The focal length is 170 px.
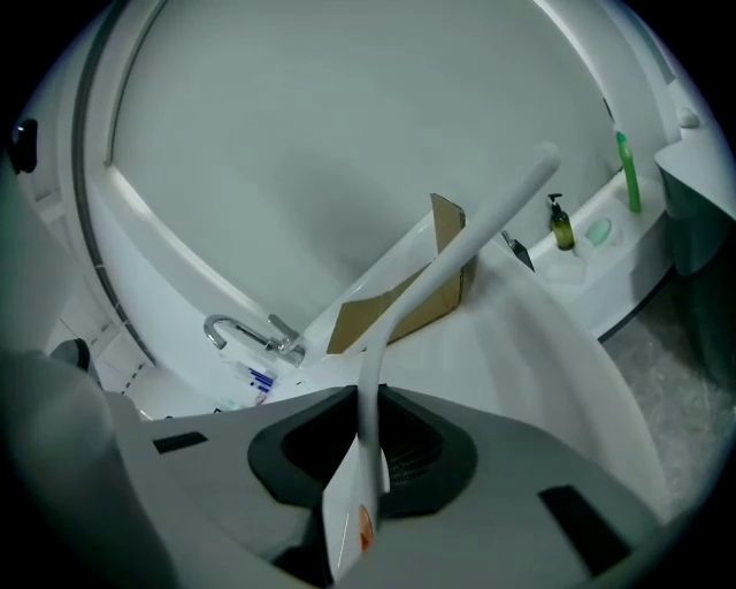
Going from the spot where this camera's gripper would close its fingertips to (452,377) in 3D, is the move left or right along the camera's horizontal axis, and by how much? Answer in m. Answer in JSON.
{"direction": "right", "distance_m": 0.071}

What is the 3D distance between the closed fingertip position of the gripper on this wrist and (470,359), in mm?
84

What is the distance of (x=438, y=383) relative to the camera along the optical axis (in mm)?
125

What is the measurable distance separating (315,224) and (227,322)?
35.4 centimetres

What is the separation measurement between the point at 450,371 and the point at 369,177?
446 millimetres

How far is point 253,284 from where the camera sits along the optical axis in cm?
63.6

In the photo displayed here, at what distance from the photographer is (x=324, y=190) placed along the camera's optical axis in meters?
0.415

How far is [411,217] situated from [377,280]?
0.776 feet

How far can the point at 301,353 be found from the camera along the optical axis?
0.458 m

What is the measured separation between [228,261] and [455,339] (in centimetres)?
80.0

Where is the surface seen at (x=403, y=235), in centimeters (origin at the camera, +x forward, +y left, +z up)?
(46.5, -9.7, 16.6)

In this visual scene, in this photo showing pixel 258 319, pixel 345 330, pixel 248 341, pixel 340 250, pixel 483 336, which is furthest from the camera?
pixel 258 319

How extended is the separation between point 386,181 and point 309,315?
56.2cm

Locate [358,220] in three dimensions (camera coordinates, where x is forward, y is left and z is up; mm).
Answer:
(455, 28, 205)

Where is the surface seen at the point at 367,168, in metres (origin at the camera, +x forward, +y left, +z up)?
(0.374, 0.002, 0.312)

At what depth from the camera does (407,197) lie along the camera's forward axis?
0.404m

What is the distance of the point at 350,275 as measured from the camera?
56.3cm

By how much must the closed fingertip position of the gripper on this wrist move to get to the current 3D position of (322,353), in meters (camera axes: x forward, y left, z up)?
(0.267, 0.096, -0.081)

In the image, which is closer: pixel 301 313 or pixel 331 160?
pixel 331 160

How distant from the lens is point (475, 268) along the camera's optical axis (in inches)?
6.31

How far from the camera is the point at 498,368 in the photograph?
0.092m

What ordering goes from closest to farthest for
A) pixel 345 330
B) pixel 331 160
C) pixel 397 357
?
pixel 397 357, pixel 345 330, pixel 331 160

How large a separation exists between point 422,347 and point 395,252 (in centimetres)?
17.8

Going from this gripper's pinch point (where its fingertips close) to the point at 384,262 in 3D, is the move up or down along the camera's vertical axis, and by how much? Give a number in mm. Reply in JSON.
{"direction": "up", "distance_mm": 109}

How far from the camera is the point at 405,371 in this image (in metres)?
0.165

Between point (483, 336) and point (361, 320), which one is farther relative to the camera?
point (361, 320)

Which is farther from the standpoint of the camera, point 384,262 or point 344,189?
point 344,189
